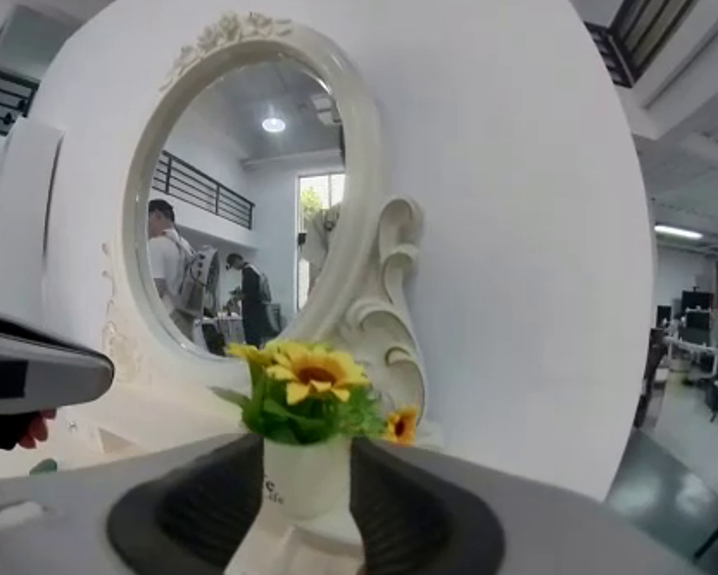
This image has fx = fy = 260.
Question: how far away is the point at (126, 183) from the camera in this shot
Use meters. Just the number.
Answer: 0.391

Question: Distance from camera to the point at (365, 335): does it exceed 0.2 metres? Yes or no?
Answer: Yes

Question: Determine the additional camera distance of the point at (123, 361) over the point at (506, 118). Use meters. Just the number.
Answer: 0.073

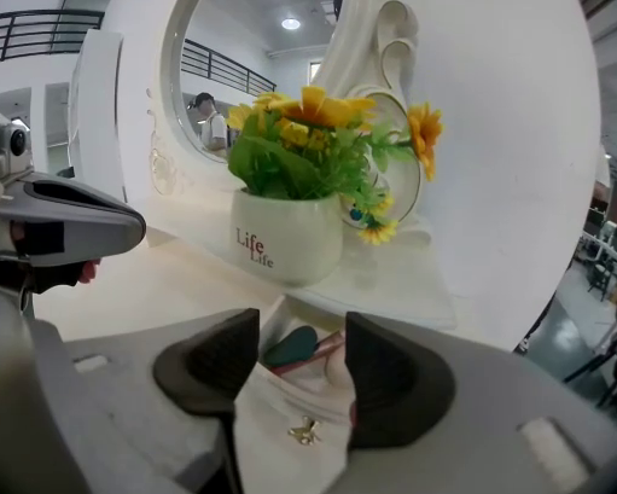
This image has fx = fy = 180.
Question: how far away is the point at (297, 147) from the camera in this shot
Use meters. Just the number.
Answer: 0.128

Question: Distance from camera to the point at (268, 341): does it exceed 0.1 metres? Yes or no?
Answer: Yes

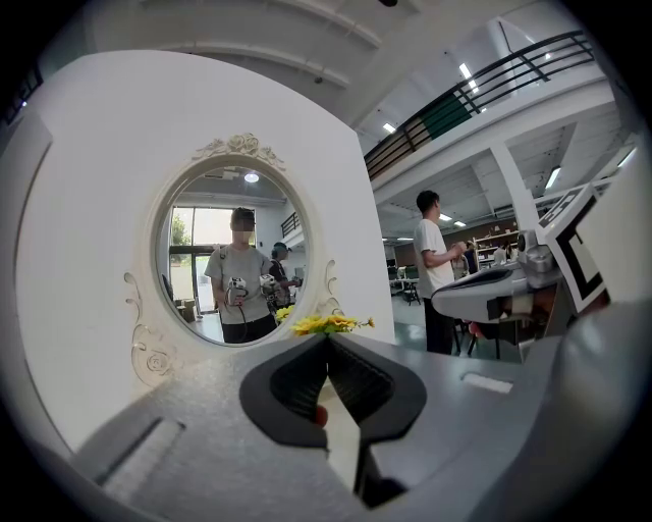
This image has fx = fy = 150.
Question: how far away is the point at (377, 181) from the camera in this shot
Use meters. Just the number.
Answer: 2.917

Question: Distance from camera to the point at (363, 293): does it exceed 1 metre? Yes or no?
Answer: No

